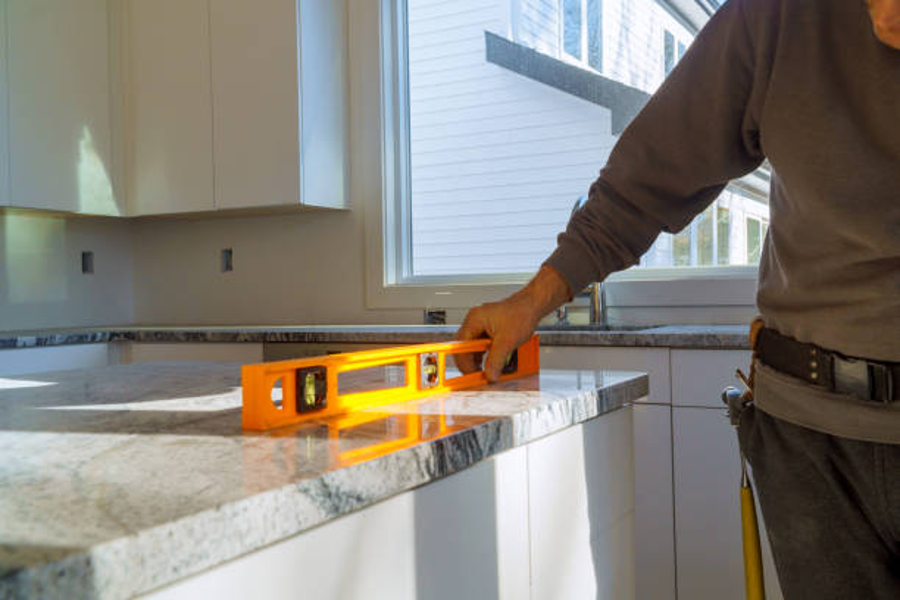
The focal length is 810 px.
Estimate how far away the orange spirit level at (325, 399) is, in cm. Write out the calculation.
Edge pixels: (240, 399), (539, 361)
Real size ≈ 30.0 cm
Apparent size = √((539 − 240)² + (399 − 361)²) = 301 px
Distance = focal length × real size / apparent size = 810 × 30.0 / 301 = 80.7 cm
